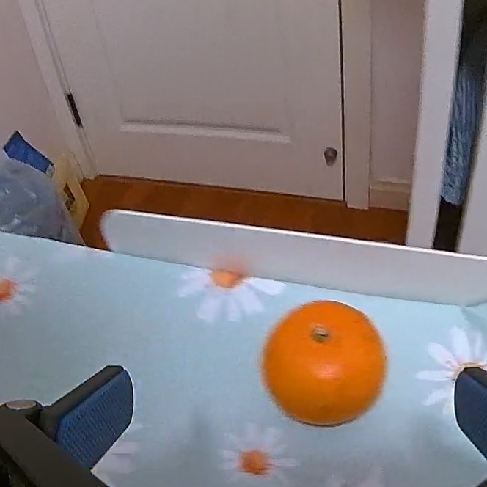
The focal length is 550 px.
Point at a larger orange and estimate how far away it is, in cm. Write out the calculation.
Pixel: (325, 353)
Endpoints: (290, 313), (359, 414)
Span in the image = sqrt((359 - 290)^2 + (414 - 313)^2) = 122 px
True span ≈ 5.6 cm
Depth = focal length * true span / span in the image = 550 * 5.6 / 122 = 25.2 cm
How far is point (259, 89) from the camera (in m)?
1.27
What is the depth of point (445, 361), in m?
0.27
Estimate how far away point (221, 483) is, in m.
0.23
